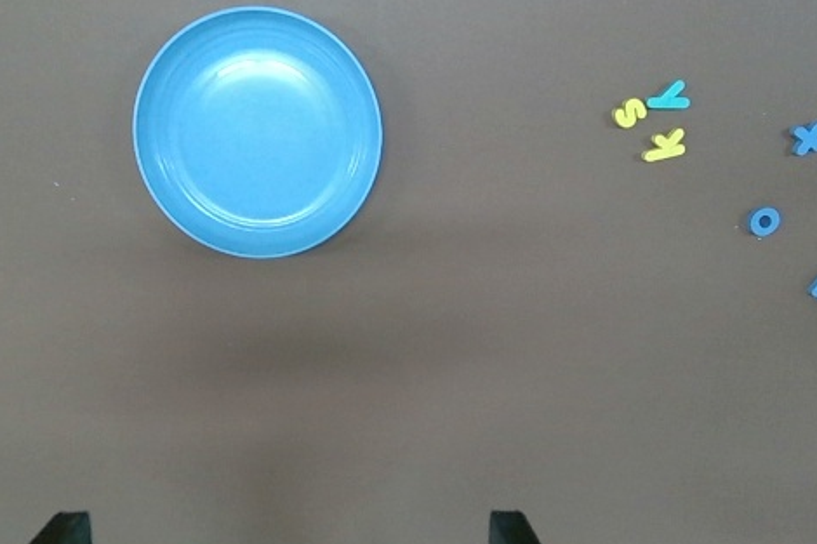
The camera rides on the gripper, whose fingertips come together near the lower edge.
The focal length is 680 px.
The blue plate at column 254, row 115, relative to the gripper: left side or right side?
(A) right
(B) left
B
Teleop question: on the wrist feed, do I drive up or down to aim at the blue plate at column 254, row 115?
(A) down
(B) up
B
how far forward along the tool axis is the blue plate at column 254, row 115 relative to the finger tips
(A) 79.0 centimetres
(B) 39.7 centimetres
B
